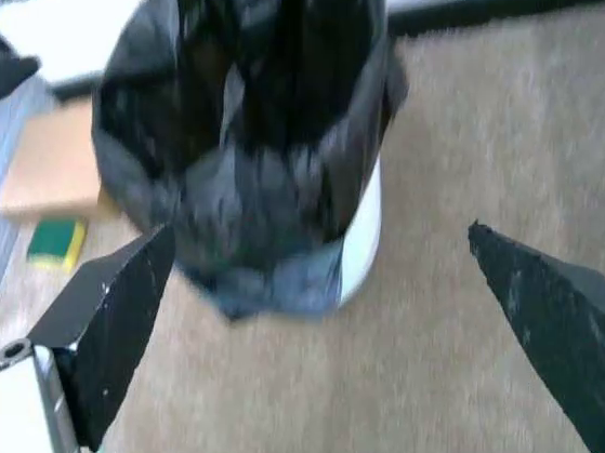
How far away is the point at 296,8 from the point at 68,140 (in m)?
0.575

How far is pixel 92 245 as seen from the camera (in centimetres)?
65.8

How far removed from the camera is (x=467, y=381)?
40.8cm

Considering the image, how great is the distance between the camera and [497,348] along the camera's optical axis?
1.346 feet

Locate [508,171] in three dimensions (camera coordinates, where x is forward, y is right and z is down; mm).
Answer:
(478, 273, -55)

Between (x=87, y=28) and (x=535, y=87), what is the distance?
2.591ft

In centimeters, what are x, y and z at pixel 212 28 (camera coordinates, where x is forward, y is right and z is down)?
(37.8, -9.9, -16.2)

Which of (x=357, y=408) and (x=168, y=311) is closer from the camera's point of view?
(x=357, y=408)

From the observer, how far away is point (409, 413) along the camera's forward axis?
0.412 metres

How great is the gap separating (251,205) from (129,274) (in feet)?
0.483

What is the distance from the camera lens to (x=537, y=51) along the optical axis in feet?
1.723

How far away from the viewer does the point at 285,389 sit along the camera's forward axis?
46.1cm

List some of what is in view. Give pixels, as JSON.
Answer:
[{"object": "trash bin", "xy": [365, 230]}]

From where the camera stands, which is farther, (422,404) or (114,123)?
(422,404)

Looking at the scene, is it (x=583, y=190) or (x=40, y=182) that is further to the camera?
(x=40, y=182)

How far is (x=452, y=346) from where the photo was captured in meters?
0.424

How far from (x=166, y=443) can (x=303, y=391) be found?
8.10 inches

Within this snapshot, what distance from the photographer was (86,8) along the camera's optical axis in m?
0.635
